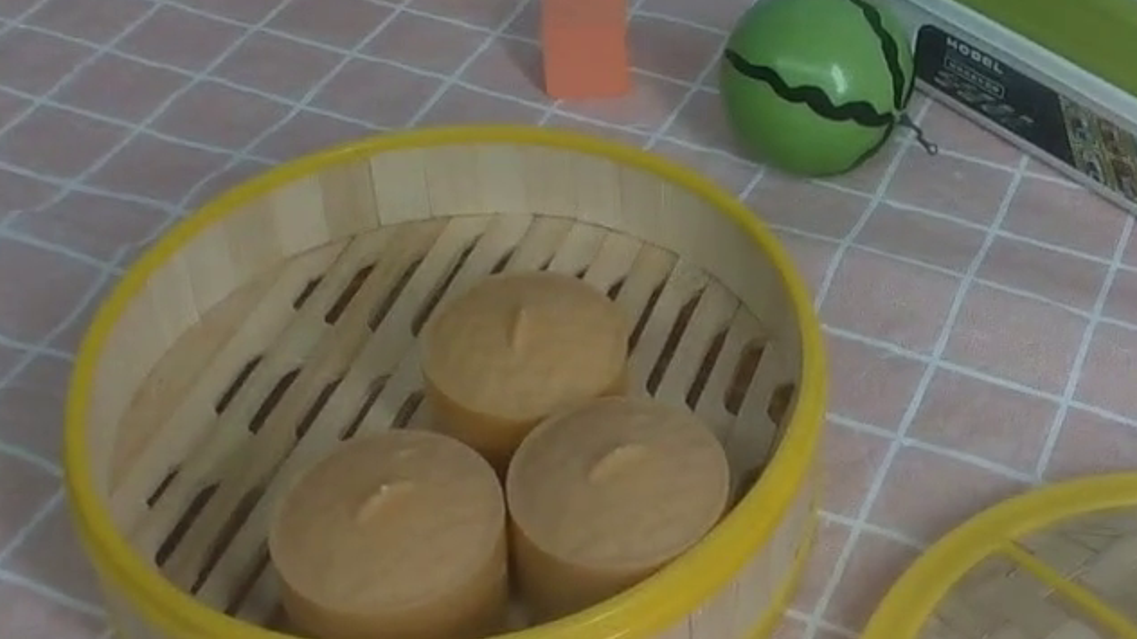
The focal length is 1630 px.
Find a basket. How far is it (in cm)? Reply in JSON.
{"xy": [249, 339], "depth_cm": 54.2}
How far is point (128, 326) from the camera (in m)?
0.507
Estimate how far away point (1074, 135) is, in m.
0.642
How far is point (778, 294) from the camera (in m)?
0.529
